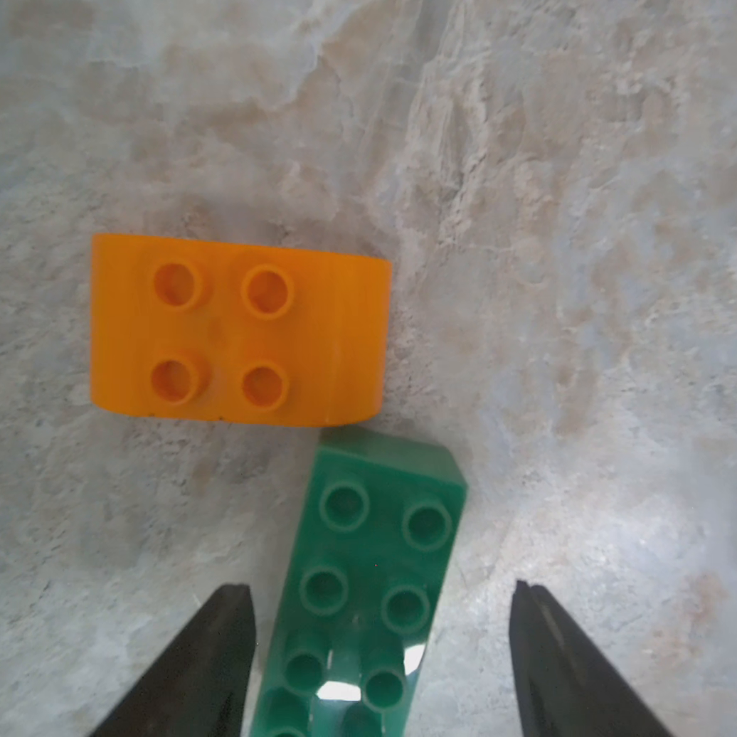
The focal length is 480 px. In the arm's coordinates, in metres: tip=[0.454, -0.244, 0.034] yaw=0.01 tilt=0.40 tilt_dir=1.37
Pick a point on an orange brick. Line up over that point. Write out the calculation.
Orange brick: pixel (237, 331)
Going straight down, the gripper lands at: (385, 602)
Offset right in the picture ≈ -0.027 m
Offset up in the picture ≈ 0.051 m
Picture right, in the arm's axes = (cos(yaw), sin(yaw)) = (cos(0.01), sin(0.01)) = (1.000, 0.010)
Picture up, in the arm's axes = (-sin(yaw), cos(yaw)) = (-0.010, 1.000)
Move = offset right × picture right + offset up × picture up = -0.027 × (1.000, 0.010) + 0.051 × (-0.010, 1.000) = (-0.028, 0.051) m
New position = tip + move = (0.454, -0.244) + (-0.028, 0.051) = (0.426, -0.193) m
Length of the move = √((-0.028)² + 0.051²) = 0.058 m
Lined up already (within 0.02 m)? 0.058 ≥ 0.02, so no
